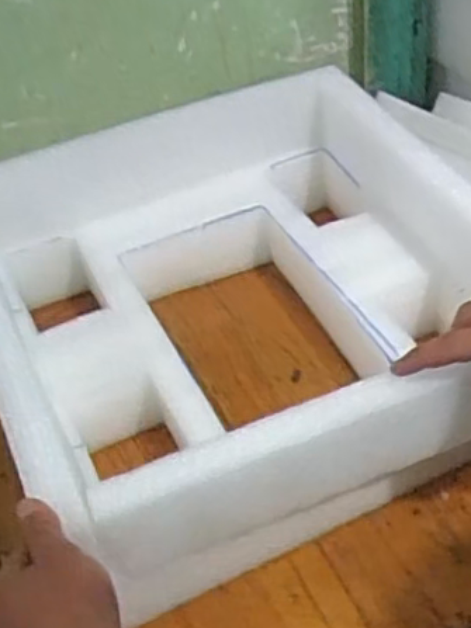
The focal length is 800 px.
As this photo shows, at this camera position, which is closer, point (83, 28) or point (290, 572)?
point (290, 572)

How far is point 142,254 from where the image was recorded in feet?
2.622

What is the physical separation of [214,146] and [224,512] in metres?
0.411

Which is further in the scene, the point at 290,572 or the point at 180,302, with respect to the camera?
the point at 180,302

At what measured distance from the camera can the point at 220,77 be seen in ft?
3.619

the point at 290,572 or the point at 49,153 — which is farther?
the point at 49,153

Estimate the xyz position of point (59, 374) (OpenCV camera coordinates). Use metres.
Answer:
(-0.139, 0.050, 0.664)

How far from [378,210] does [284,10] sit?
0.370m

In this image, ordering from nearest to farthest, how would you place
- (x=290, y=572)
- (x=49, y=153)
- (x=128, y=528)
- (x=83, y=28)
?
(x=128, y=528), (x=290, y=572), (x=49, y=153), (x=83, y=28)

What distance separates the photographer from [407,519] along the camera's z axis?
624 millimetres

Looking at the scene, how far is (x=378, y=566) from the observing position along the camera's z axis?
0.596 metres

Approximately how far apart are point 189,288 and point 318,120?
0.699 feet

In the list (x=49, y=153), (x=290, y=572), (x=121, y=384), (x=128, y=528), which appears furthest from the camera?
(x=49, y=153)

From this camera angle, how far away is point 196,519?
527 millimetres

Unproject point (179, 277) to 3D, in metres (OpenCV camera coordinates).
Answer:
(-0.054, -0.035, 0.827)

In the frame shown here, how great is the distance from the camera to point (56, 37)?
98.0cm

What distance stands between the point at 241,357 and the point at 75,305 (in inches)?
7.32

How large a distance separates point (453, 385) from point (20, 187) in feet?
1.482

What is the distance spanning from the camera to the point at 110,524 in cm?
49.8

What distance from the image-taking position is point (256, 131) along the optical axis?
82.4cm

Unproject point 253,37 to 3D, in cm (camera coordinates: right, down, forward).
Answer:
(2.7, -35.2, 108.4)

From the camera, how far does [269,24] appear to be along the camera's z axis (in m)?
1.083

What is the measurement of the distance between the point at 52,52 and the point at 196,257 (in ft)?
1.103
